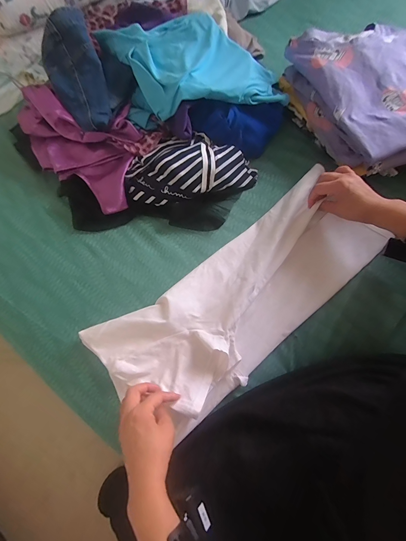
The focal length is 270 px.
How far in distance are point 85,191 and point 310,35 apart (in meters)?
0.57

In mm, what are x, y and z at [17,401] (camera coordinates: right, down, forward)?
(-756, 536, 1108)

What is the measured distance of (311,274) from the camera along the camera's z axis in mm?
533

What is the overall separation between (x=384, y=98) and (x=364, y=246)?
29.0 centimetres

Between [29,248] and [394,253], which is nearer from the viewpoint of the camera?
[394,253]

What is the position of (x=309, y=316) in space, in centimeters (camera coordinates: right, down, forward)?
(19.6, 8.5, 49.9)

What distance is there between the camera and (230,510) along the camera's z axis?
1.118 feet

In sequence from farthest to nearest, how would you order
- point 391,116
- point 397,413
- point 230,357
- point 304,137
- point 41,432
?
point 41,432 > point 304,137 > point 391,116 > point 230,357 > point 397,413

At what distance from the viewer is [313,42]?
1.824 feet

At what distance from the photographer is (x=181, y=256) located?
0.54 meters

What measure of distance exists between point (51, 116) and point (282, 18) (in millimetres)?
724

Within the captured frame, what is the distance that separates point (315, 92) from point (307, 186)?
0.676ft

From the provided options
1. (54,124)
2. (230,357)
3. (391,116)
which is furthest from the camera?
(54,124)

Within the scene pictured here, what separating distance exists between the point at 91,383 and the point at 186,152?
0.47 m

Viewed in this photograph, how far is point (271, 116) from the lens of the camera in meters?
0.60

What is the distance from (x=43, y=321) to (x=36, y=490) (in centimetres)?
81.3

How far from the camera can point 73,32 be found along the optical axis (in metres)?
0.54

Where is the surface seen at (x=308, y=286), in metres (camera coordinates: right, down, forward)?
(0.203, 0.031, 0.524)

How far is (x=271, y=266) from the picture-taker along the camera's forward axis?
1.646 feet

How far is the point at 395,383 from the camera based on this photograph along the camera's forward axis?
0.36 metres

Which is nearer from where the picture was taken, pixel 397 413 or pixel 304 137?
pixel 397 413

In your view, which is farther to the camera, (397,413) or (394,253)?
(394,253)

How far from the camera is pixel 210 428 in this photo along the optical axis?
17.34 inches
